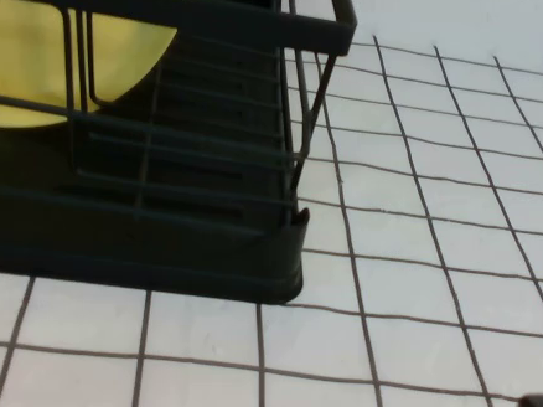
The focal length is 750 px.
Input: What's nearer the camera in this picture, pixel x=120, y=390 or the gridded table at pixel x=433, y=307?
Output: Looks like pixel x=120, y=390.
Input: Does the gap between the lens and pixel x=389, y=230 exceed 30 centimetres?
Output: Yes
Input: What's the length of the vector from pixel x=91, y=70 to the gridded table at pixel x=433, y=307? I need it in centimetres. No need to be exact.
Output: It's about 21 centimetres.
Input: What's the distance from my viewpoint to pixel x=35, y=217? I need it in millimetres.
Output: Somewhere near 341 millimetres.
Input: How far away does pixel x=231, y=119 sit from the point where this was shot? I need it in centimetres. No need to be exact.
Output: The camera is 44 centimetres from pixel x=231, y=119.
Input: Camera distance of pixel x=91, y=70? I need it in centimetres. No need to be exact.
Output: Approximately 38 centimetres.
